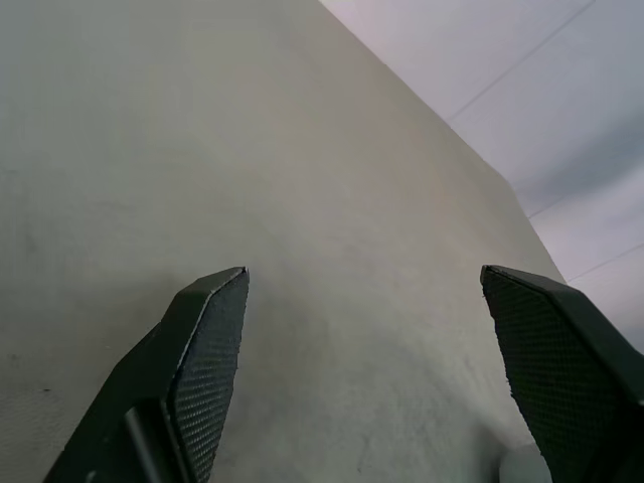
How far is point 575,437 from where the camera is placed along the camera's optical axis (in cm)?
6.7

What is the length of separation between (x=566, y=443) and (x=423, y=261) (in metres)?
0.218

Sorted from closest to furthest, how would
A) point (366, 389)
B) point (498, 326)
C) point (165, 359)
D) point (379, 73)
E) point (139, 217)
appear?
1. point (165, 359)
2. point (498, 326)
3. point (139, 217)
4. point (366, 389)
5. point (379, 73)

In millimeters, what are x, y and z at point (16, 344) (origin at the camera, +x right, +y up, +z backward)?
(-70, -23, -89)

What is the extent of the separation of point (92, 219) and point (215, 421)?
0.078 m

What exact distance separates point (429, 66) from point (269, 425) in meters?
0.614

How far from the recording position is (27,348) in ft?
0.296

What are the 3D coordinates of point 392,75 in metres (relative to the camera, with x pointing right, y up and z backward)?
(0.107, 0.258, -0.601)

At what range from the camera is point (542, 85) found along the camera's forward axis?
653mm

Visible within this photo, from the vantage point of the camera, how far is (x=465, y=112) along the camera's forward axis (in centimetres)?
68.0

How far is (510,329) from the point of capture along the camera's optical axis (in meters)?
0.089

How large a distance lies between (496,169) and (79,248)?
0.854 metres

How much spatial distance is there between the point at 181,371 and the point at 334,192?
0.194 m

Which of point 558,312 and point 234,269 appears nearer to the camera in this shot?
point 558,312

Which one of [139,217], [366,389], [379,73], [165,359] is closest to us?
[165,359]

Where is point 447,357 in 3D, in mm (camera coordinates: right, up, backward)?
(73, -67, -231)

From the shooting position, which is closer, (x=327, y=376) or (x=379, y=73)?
(x=327, y=376)

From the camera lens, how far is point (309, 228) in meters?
0.203

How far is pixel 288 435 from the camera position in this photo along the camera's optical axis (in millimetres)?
128

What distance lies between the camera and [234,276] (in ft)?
0.313

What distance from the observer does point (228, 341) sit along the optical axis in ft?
0.287

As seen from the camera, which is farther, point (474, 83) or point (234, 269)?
point (474, 83)
